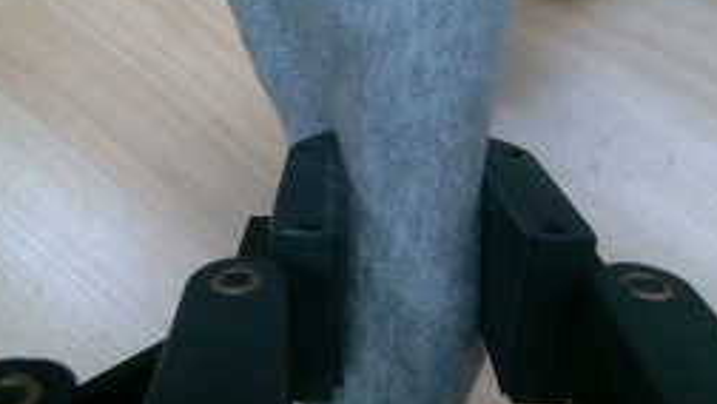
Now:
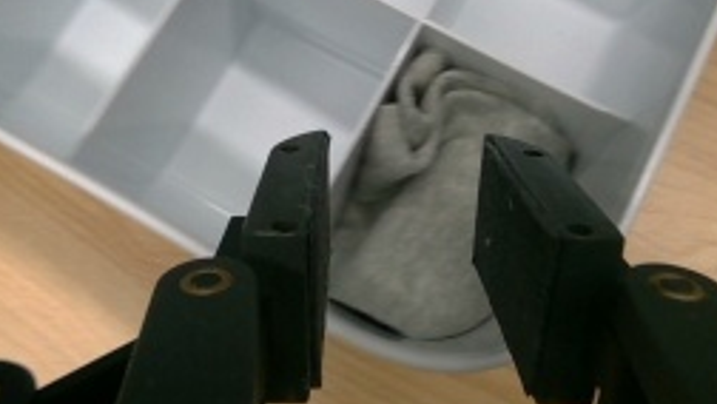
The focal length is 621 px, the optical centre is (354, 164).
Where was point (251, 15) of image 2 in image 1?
out of view
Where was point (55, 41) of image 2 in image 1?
out of view
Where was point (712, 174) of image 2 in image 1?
out of view
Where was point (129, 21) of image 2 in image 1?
out of view
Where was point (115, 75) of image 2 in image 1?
out of view
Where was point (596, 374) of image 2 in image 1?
on the gripper
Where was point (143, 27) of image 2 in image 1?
out of view
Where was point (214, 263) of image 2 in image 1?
on the gripper
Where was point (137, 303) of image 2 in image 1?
out of view
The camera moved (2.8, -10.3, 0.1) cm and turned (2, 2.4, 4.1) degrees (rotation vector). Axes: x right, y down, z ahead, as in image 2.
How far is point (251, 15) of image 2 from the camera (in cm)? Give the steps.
In image 1: out of view, so can't triangulate
Depth ~ 21.4 cm
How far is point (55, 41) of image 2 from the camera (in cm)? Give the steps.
In image 1: out of view, so can't triangulate
Depth ~ 22.3 cm
